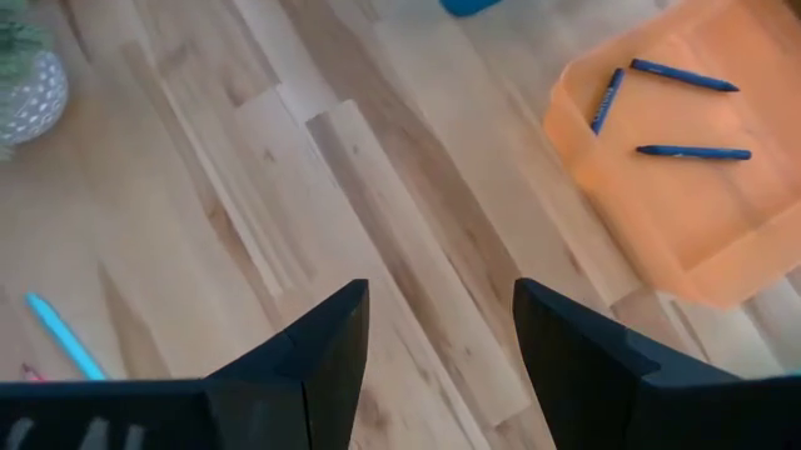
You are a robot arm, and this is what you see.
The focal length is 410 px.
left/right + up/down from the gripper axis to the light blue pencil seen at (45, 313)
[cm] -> It's 29.0 cm left and 11.5 cm down in the gripper's frame.
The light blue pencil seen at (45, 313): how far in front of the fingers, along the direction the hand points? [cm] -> 16.9 cm ahead.
